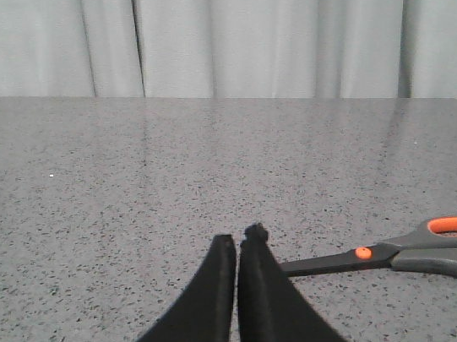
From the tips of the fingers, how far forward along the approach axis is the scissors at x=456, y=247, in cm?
14.1 cm
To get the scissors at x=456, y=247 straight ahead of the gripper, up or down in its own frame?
Down
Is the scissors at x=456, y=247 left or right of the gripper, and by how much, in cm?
Right: 14.8 cm
